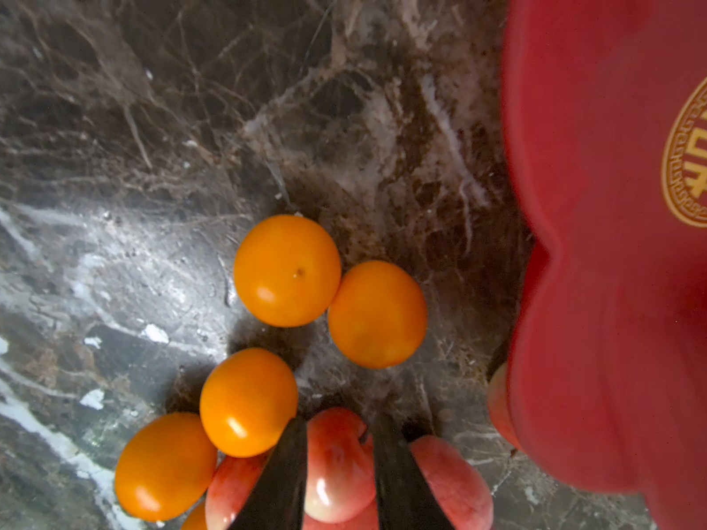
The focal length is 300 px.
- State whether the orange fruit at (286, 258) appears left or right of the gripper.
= left
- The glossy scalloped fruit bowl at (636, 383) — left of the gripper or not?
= Nope
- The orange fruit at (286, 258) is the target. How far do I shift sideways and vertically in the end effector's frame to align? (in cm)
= left by 1.5, up by 5.3
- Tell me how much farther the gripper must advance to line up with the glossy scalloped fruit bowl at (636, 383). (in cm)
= 1.9
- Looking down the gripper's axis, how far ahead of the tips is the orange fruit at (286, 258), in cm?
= 1.0
